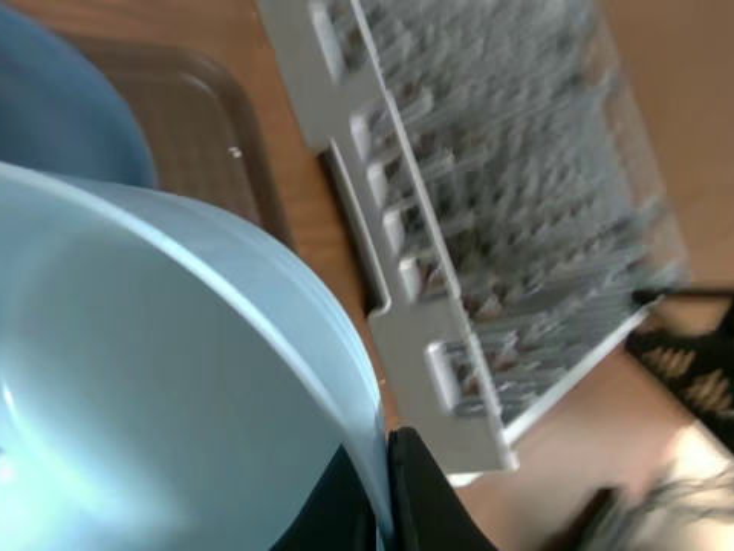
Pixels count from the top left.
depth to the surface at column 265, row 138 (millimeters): 415
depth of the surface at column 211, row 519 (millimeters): 142
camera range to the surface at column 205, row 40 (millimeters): 399
